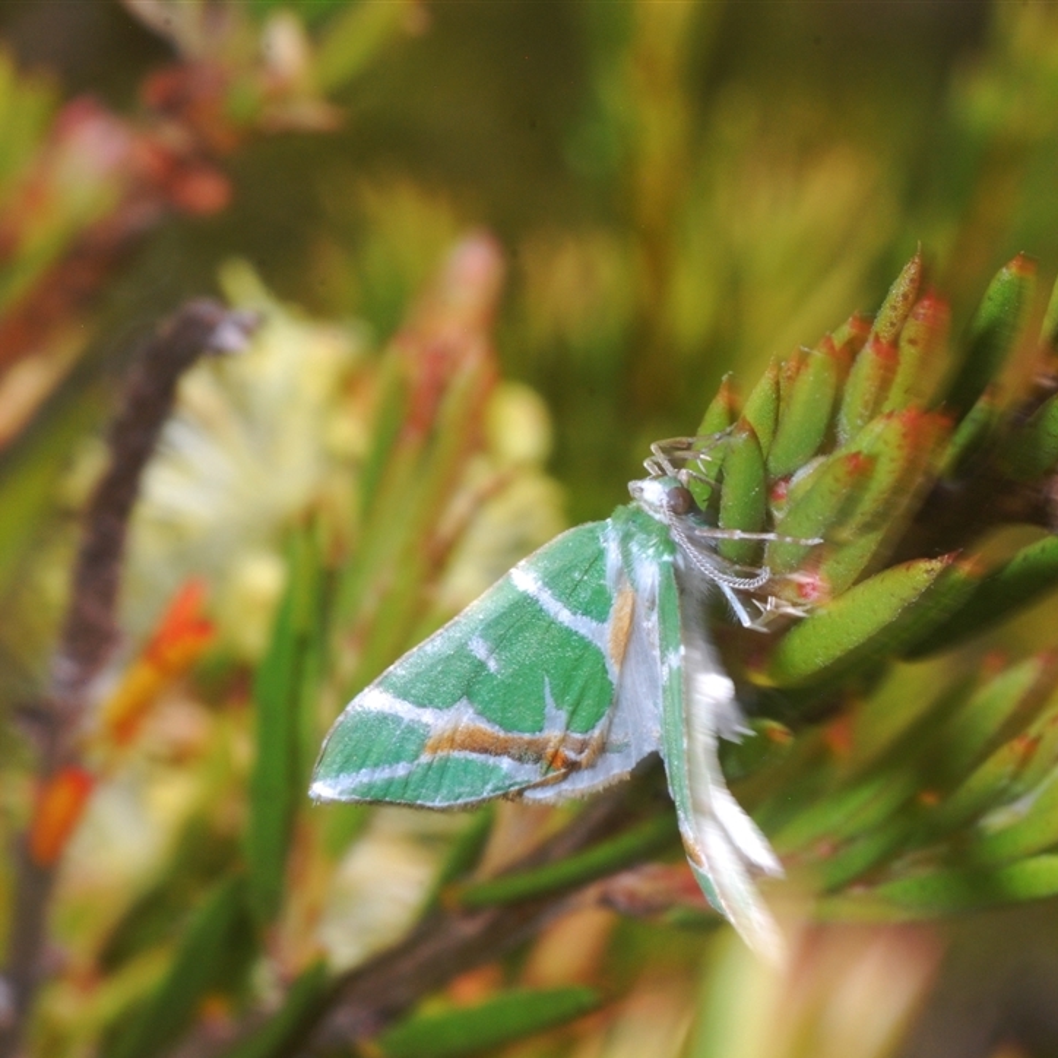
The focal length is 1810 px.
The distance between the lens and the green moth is 0.055m.
